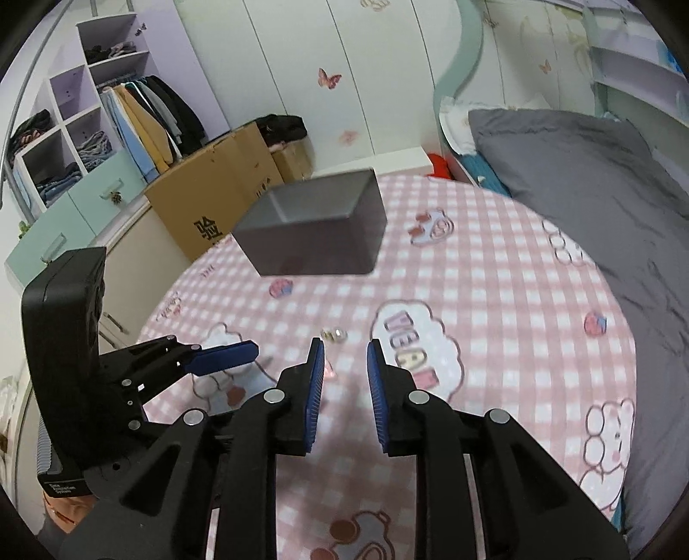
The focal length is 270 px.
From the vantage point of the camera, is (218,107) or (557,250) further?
(218,107)

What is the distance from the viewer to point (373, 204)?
0.252m

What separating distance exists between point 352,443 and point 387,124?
1.439 meters

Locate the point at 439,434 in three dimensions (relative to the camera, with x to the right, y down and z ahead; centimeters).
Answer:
(2.6, 4.3, 6.2)

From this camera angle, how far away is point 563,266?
180 millimetres

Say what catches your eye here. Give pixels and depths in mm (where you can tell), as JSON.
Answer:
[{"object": "box", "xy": [318, 241], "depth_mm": 235}, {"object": "grey blanket", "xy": [581, 182]}, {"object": "earring", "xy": [334, 334], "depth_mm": 214}]

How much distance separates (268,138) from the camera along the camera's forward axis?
41.04 inches

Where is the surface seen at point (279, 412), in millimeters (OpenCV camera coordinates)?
(-19, 40, 72)

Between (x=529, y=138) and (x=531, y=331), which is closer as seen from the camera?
(x=531, y=331)

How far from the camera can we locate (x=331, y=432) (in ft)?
0.512

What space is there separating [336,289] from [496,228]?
0.178 metres

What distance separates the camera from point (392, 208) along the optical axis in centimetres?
31.7

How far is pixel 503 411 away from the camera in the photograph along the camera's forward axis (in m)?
0.067

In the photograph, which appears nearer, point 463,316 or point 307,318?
point 463,316

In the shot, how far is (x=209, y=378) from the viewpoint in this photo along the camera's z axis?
217mm

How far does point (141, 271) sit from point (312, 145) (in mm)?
1078

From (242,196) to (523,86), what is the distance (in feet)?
4.956

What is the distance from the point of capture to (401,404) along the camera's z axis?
8.0cm
